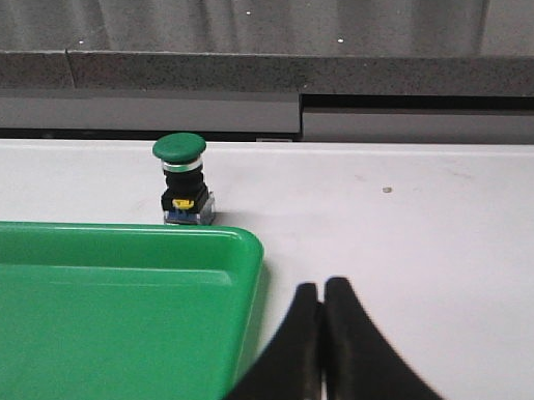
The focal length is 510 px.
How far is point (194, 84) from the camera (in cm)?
50.7
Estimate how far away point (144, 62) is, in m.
0.498
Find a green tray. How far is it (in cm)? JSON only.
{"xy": [119, 320], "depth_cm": 32.9}
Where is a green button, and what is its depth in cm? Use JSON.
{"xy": [177, 147], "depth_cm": 37.1}
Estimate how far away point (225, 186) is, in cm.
47.2
